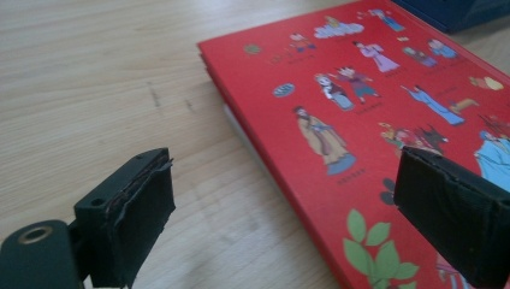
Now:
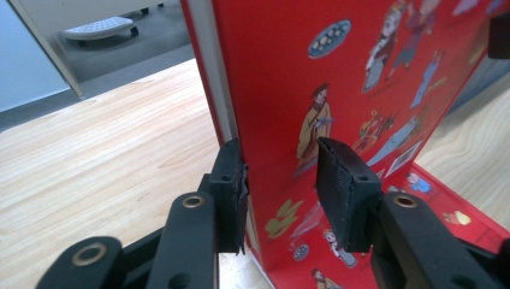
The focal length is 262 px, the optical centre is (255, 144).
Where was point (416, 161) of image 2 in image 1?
hidden
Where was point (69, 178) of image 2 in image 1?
[26, 26]
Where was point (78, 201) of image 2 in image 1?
[33, 47]
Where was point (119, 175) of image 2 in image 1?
[87, 30]
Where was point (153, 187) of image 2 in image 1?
[124, 45]
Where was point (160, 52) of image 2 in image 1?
out of view
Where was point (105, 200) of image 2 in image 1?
[65, 49]
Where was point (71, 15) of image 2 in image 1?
out of view
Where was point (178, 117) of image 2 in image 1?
out of view
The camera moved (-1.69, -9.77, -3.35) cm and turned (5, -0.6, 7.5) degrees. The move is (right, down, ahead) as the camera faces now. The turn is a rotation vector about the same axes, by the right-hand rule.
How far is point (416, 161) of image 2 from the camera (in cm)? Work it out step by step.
Same point in image 1: hidden, so can't triangulate
Depth by eye: about 28.4 cm
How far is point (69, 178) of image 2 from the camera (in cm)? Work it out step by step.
Same point in image 1: (26, 26)
Lens distortion: small
With the camera's turn undone = (26, 26) rotated by (-5, 0.6, -7.5) degrees = (26, 82)
Shift in y = 82 - 178 = -96 px
Pixels from centre = 82 - 144 = -62 px
Depth = (focal length * move down - pixels from centre * move ahead) / shift = (262 * (-9.77) - (-62) * (-3.35)) / (-96) = (-2559.74 - 207.7) / (-96) = -2767.44 / (-96) = 28.8 cm
